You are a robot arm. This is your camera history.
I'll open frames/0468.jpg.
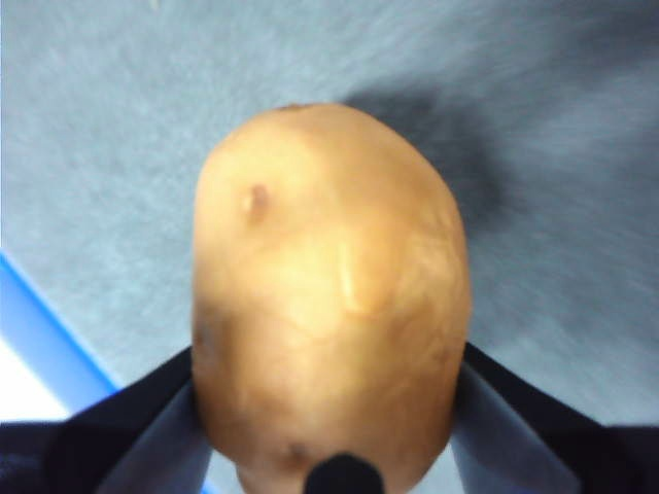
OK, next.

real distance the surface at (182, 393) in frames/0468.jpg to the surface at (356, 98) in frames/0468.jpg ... 8.7 cm.
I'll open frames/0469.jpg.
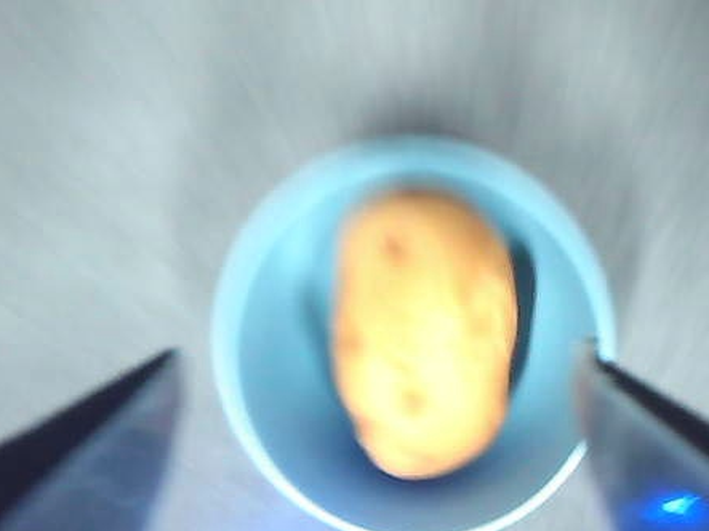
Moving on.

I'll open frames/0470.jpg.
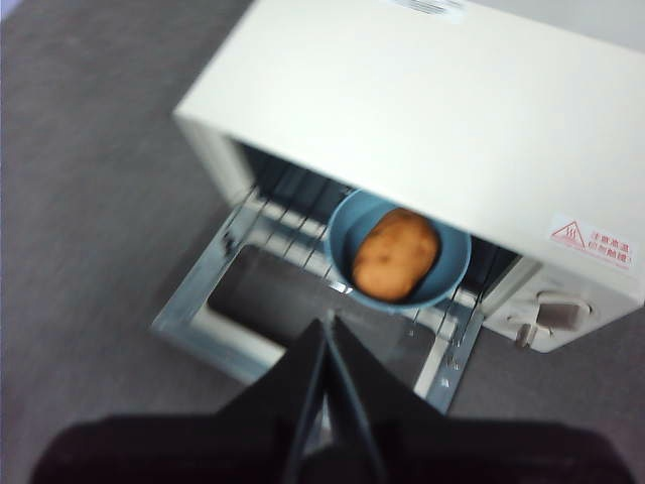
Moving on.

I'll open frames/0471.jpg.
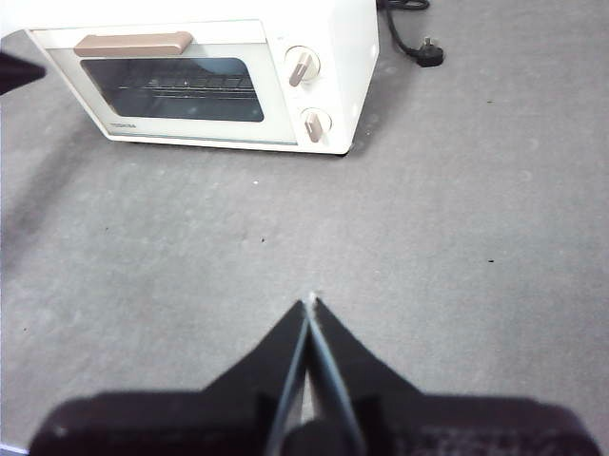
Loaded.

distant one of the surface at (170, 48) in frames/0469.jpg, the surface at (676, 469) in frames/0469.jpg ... The surface at (170, 48) in frames/0469.jpg.
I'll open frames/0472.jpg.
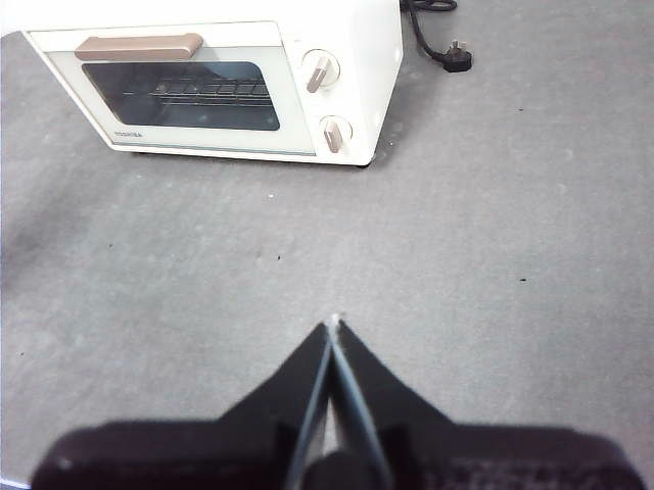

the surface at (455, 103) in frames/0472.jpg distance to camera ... 59.9 cm.
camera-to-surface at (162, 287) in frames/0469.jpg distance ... 29.3 cm.
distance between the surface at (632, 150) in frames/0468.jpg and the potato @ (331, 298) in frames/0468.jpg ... 10.3 cm.
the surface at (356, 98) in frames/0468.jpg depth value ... 12.9 cm.
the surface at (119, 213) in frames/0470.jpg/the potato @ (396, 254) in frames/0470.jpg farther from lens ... The surface at (119, 213) in frames/0470.jpg.
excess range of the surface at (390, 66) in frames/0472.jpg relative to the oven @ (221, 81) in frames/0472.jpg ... 8.0 cm.
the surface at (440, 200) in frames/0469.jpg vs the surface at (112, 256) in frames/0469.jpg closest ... The surface at (440, 200) in frames/0469.jpg.
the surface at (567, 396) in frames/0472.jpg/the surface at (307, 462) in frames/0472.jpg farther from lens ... The surface at (567, 396) in frames/0472.jpg.
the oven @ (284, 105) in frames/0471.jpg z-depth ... 48.6 cm.
